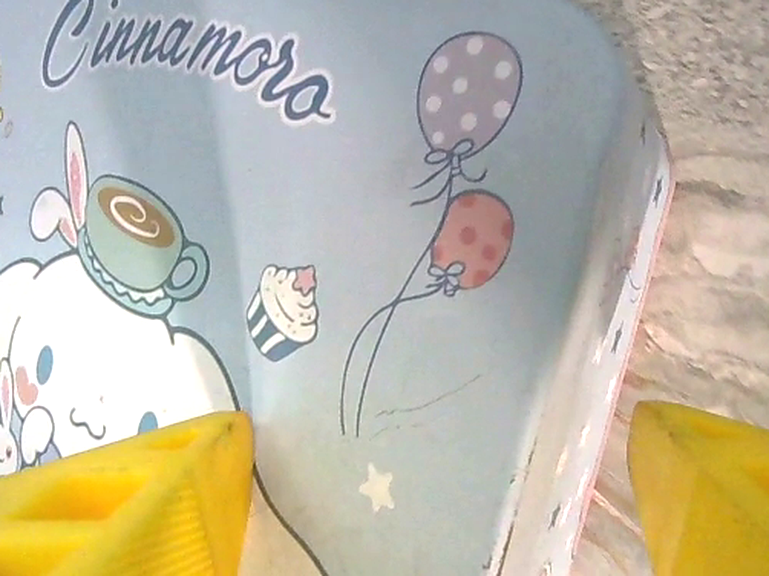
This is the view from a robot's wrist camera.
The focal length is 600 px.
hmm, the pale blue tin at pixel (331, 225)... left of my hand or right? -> Left
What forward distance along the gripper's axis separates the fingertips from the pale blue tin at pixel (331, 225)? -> 1.2 centimetres
